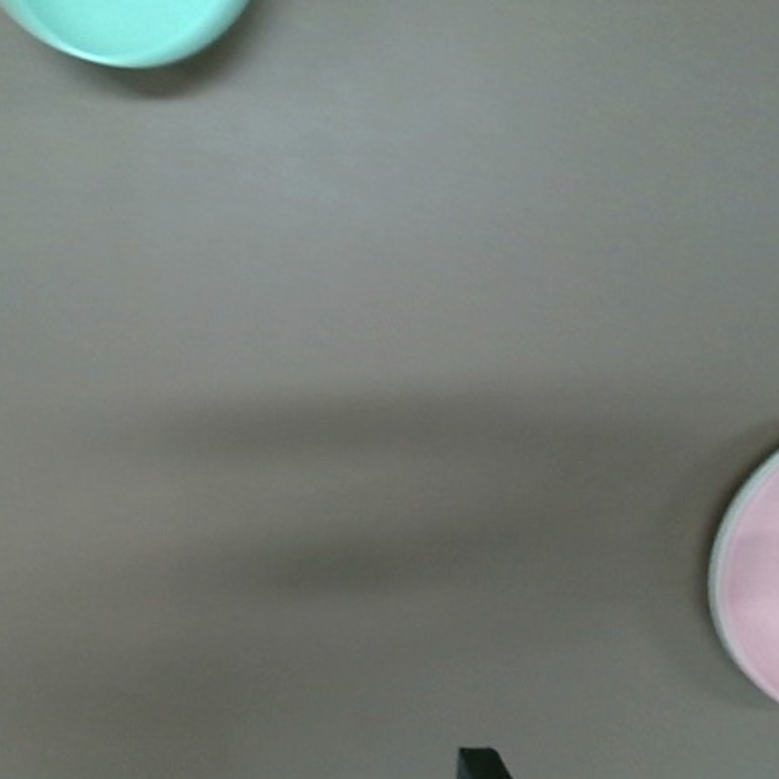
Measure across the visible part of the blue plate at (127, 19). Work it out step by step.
True size ≈ 10.6 cm
Edge pixels: (15, 18), (235, 18)
Size in pixels = 235 - 15 = 220 px
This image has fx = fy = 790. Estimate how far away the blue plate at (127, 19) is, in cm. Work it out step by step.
Depth = focal length · true size / size in pixels = 790 · 10.6 / 220 = 38.1 cm
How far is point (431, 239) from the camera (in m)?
0.446
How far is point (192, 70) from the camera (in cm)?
42.8
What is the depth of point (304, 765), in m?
0.541
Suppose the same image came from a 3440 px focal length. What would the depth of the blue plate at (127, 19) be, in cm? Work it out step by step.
Depth = focal length · true size / size in pixels = 3440 · 10.6 / 220 = 165.7 cm
